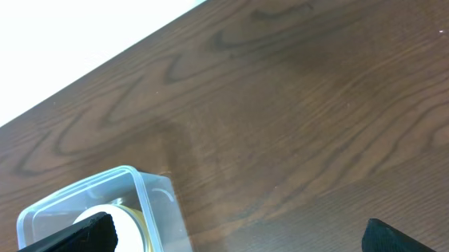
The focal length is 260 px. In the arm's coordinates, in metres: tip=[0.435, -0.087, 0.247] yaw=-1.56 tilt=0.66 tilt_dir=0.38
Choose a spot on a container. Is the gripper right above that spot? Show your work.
Container: at (45, 215)
Going straight down, the gripper lands at: (290, 204)
Gap right in the picture ≈ -0.308 m
Gap up in the picture ≈ -0.016 m
Picture right, in the arm's axes = (cos(yaw), sin(yaw)) = (cos(-1.56), sin(-1.56)) = (0.011, -1.000)
Picture up, in the arm's axes = (-sin(yaw), cos(yaw)) = (1.000, 0.011)
Move = gap right × picture right + gap up × picture up = -0.308 × (0.011, -1.000) + (-0.016) × (1.000, 0.011) = (-0.019, 0.308) m
Target = tip + move = (0.435, -0.087) + (-0.019, 0.308) = (0.416, 0.221) m
Distance to move = √((-0.019)² + 0.308²) = 0.309 m
Lined up (within 0.02 m)? 0.309 ≥ 0.02, so no
